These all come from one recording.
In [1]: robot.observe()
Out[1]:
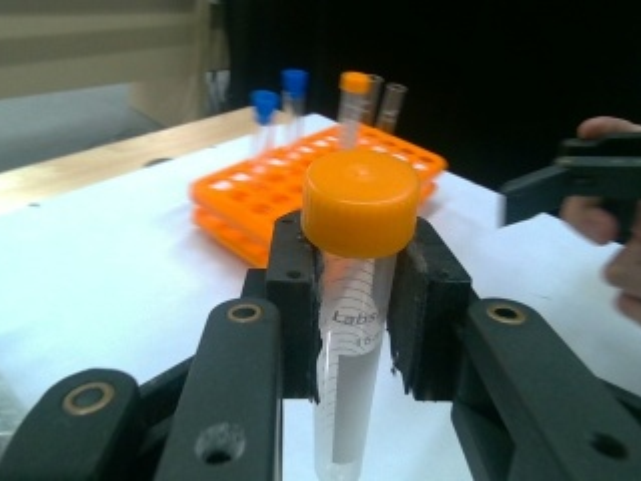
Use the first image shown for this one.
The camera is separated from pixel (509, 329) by 6.8 cm.
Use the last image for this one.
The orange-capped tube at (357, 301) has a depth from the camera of 9.1 cm.
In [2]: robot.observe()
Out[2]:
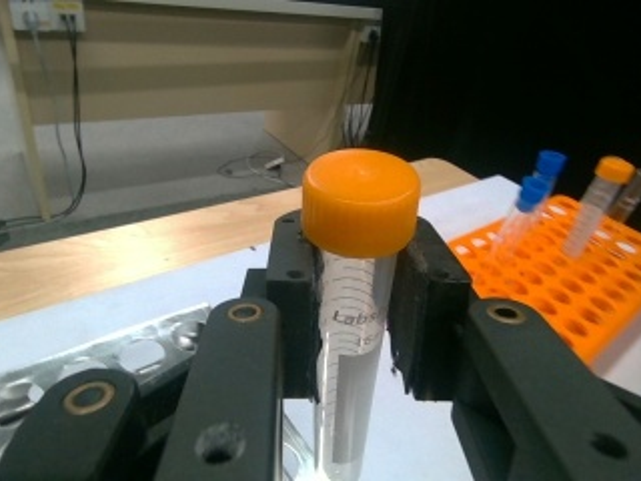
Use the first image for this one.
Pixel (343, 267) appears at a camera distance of 8.8 cm.
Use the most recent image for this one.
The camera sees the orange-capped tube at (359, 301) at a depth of 9.1 cm.
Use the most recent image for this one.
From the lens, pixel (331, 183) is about 8.7 cm away.
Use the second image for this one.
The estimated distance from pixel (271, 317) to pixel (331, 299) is 2.4 cm.
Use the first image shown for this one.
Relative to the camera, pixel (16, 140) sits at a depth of 173.7 cm.
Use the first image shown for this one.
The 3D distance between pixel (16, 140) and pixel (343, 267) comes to 211.5 cm.
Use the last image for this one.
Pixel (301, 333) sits 8.1 cm from the camera.
